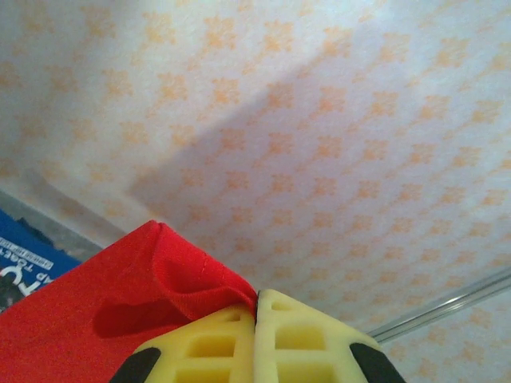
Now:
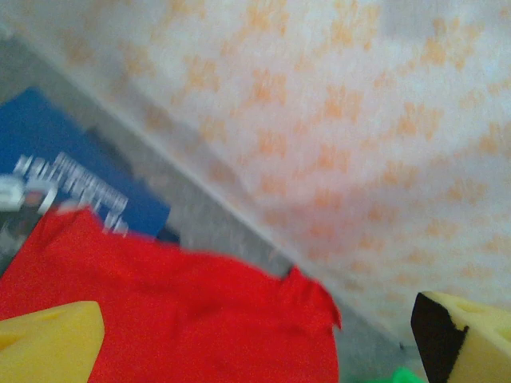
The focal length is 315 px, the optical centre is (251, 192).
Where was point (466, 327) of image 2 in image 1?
on the gripper
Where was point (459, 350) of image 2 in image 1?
on the gripper
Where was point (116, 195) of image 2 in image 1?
[43, 261]
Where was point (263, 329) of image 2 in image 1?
hidden
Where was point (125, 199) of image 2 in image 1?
[51, 264]
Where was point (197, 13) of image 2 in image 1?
[92, 139]
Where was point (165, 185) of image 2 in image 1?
[81, 255]
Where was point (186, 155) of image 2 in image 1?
[96, 232]
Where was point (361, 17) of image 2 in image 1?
[185, 132]
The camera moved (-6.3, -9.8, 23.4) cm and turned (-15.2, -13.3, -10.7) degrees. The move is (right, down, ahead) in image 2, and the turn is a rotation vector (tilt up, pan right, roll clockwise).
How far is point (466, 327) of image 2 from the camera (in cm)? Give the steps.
Same point in image 1: it moves with the camera, so can't triangulate
Depth by eye ≈ 7.0 cm
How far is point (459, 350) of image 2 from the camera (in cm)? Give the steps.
Same point in image 1: it moves with the camera, so can't triangulate
Depth by eye ≈ 7.3 cm
